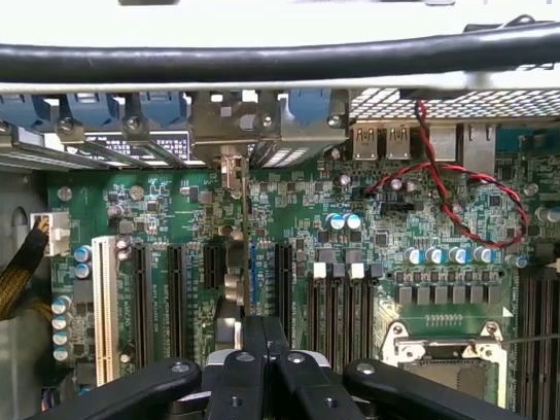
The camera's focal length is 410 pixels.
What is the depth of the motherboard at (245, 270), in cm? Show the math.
True size ≈ 27.7 cm
Endpoints: (51, 270), (526, 270)
Size in pixels = 526 - 51 = 475 px
Depth = focal length × true size / size in pixels = 410 × 27.7 / 475 = 23.9 cm
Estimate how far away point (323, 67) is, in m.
0.08
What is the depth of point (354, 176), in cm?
23.2
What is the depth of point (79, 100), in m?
0.11
